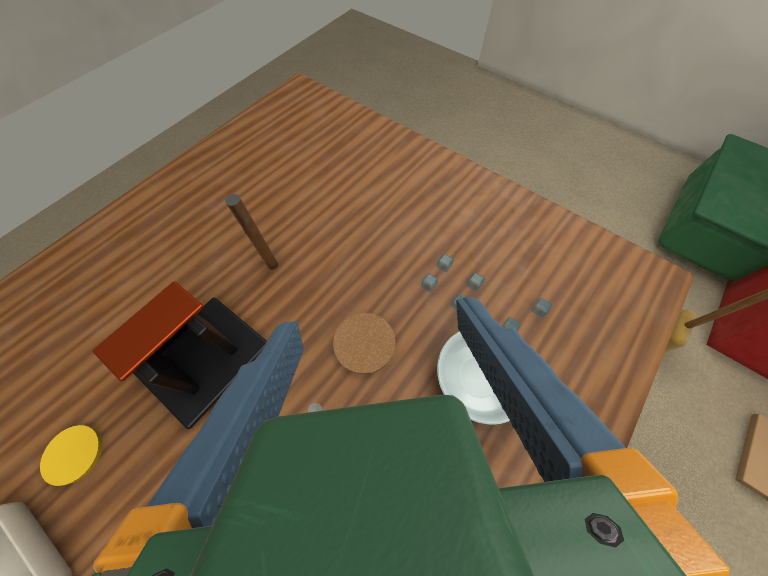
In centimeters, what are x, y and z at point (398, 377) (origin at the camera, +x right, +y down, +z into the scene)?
(1.8, 11.1, 40.5)

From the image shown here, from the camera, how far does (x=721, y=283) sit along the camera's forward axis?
135.7cm

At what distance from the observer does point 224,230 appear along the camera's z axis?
502 mm

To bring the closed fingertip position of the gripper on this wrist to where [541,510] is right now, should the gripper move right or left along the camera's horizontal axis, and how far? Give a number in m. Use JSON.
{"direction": "right", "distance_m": 0.028}

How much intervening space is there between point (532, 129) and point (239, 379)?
2.06 metres

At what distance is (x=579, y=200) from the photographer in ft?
5.08

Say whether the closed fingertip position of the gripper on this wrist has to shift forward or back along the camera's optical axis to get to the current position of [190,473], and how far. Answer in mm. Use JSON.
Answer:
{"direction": "back", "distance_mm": 87}

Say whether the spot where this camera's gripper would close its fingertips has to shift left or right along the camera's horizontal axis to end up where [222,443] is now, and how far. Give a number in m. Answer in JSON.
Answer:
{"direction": "left", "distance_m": 0.042}

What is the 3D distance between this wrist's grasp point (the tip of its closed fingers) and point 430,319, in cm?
28.0

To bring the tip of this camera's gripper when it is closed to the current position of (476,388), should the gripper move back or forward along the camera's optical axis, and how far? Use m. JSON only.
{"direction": "forward", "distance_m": 0.225}

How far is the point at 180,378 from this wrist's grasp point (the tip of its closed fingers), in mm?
306

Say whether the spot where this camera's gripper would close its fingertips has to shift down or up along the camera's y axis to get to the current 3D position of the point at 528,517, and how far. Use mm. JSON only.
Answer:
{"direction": "down", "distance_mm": 17}

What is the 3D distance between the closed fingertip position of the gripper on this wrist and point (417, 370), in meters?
0.26

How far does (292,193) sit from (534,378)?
20.16 inches

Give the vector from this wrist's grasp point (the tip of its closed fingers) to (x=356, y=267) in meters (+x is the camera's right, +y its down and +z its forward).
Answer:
(-0.037, -0.049, 0.306)

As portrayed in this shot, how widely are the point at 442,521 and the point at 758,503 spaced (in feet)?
5.46

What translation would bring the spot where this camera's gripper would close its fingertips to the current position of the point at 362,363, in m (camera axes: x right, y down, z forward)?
(-0.024, 0.076, 0.240)

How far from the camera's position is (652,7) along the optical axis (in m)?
1.39

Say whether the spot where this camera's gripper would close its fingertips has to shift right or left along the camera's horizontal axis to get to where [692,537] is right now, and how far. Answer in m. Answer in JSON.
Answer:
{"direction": "right", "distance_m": 0.055}

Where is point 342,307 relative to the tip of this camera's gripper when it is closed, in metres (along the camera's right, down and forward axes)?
(-0.054, 0.008, 0.279)
